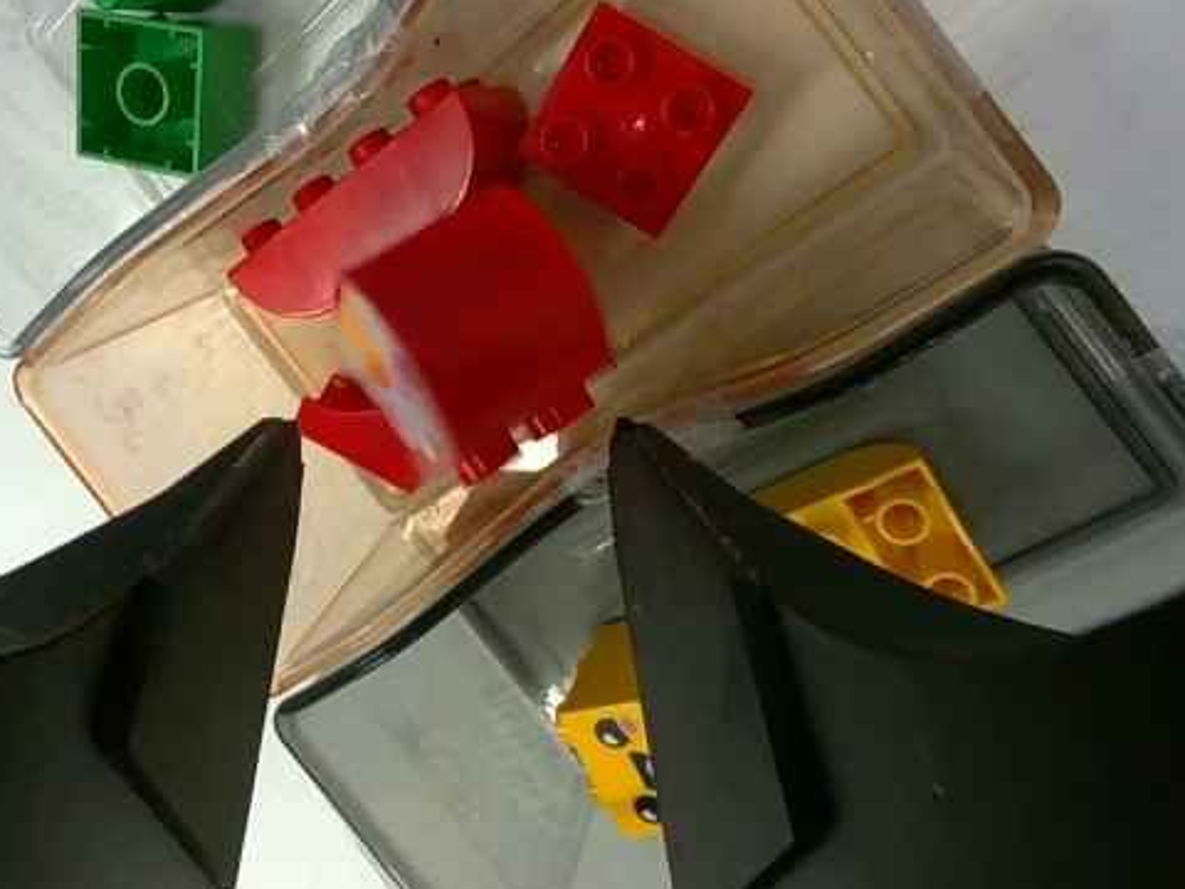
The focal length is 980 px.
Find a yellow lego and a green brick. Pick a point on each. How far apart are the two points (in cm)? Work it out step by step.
Yellow lego: pixel (598, 717), depth ≈ 19.7 cm
Green brick: pixel (166, 100), depth ≈ 20.3 cm
Difference in the image plane ≈ 15.5 cm
Depth difference = 20.3 − 19.7 = 0.6 cm
Distance = √(difference in the image plane² + depth difference²) = √(15.5² + 0.6²) = 15.5 cm
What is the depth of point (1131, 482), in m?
0.18
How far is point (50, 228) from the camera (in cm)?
21.5
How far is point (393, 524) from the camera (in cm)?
23.7
